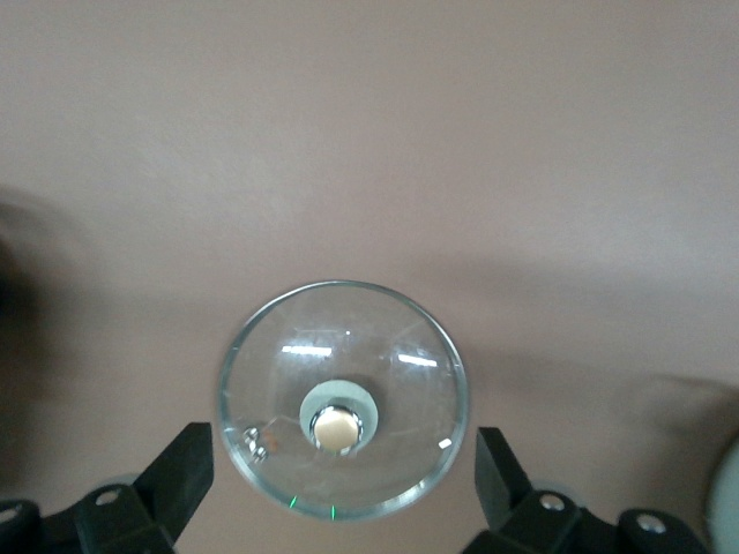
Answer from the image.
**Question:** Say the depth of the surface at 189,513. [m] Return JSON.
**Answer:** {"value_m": 0.132}

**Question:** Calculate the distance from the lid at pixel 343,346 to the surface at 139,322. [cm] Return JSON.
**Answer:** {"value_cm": 19.3}

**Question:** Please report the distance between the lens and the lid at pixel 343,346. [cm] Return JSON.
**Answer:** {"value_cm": 41.3}

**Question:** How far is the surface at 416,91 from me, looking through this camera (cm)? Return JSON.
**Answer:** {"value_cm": 39.5}

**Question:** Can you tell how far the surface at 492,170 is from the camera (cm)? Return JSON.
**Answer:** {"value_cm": 40.2}

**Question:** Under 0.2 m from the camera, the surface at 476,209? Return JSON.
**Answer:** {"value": false}

